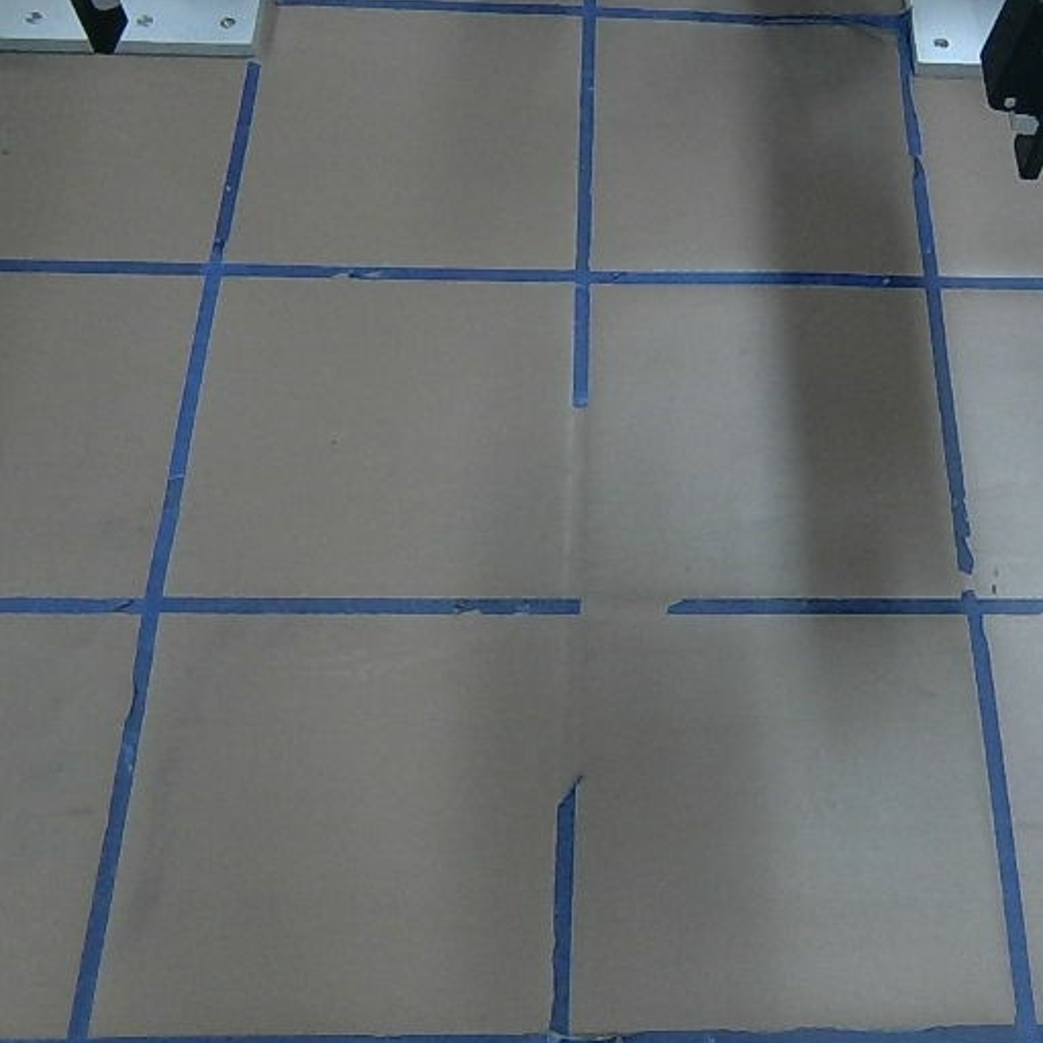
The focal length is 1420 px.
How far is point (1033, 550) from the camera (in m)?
0.883
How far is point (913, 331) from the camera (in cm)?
95.6
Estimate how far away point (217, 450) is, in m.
0.896
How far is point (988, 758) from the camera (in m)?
0.821
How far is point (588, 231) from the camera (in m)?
0.989
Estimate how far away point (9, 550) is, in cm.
85.7
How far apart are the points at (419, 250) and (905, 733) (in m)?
0.455
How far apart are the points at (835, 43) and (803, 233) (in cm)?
18.2
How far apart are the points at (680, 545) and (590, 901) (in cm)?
21.5
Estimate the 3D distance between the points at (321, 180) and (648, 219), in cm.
23.1
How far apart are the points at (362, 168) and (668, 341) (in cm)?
25.8
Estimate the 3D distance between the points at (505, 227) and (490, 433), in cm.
16.4
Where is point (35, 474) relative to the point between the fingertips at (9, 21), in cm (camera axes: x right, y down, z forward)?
-10.9, 21.0, 26.1
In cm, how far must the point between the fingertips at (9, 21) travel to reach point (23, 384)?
35.7
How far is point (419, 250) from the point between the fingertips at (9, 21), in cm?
38.2
